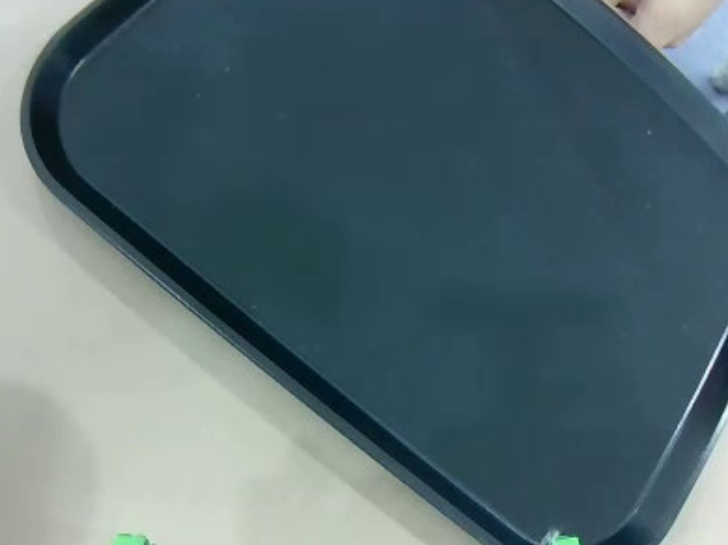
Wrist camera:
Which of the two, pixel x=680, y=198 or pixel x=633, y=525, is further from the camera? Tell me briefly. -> Pixel x=680, y=198 is deeper.
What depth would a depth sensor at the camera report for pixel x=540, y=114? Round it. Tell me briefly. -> 32 cm from the camera.
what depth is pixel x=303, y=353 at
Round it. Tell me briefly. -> About 26 cm.
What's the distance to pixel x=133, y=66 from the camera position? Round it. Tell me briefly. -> Depth: 28 cm.
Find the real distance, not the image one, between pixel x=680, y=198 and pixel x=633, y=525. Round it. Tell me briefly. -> About 17 cm, straight-line.
